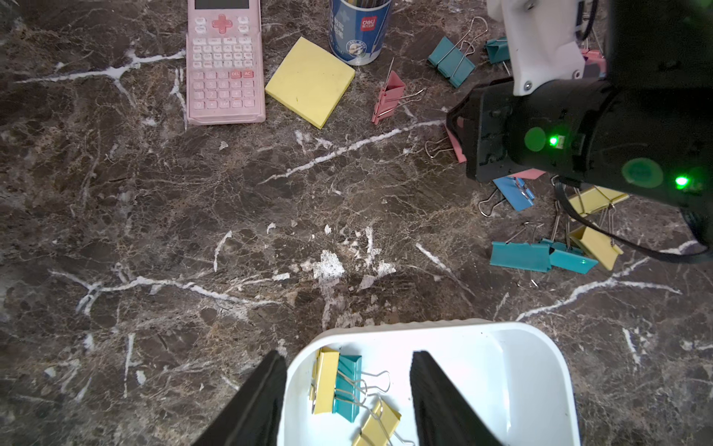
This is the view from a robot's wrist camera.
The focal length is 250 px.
Operator: After rotating this photo by 360 degrees, is the pink calculator to the right or left of the yellow clip at x=595, y=243?
(A) left
(B) right
Robot: A
Operator: Picture this frame reflected across its vertical center line. On which side of the yellow clip at x=595, y=243, right or left, does the pink calculator land?
(A) right
(B) left
Robot: A
Operator: If a waterline drawn on the image rose steadily from its bottom edge, which of the smeared teal binder clip at x=521, y=256 or the pink calculator would it reach first?
(A) the smeared teal binder clip
(B) the pink calculator
Robot: A
